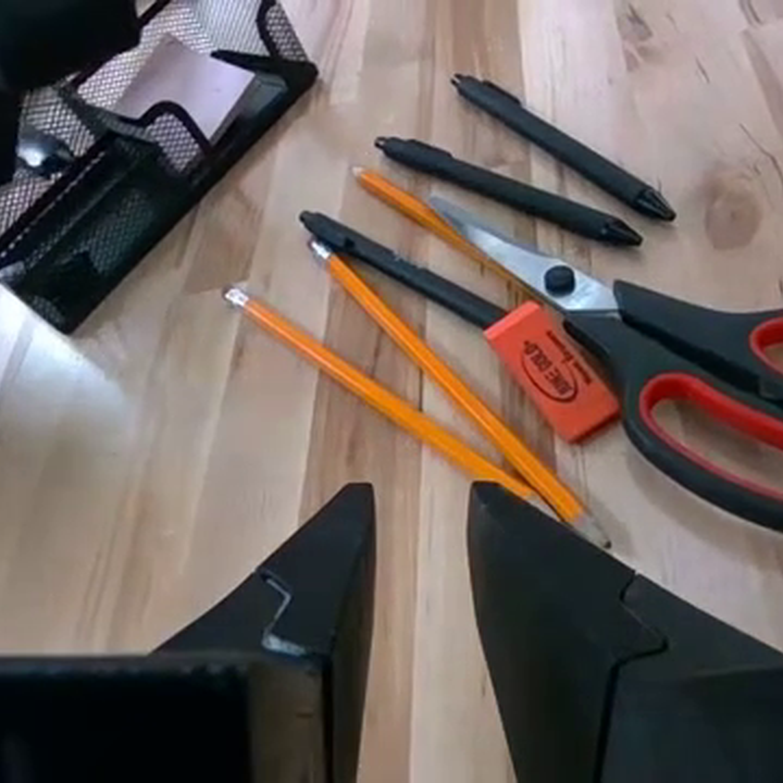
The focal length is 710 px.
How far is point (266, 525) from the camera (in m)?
0.248
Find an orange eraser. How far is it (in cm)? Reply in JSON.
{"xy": [542, 359], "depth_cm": 22.7}
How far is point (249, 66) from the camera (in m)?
0.417
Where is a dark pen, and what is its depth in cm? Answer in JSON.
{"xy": [479, 90], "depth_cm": 32.5}
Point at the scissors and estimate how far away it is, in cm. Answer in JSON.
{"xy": [681, 351], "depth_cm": 20.7}
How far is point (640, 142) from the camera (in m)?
0.279
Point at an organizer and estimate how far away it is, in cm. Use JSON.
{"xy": [64, 231], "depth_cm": 35.4}
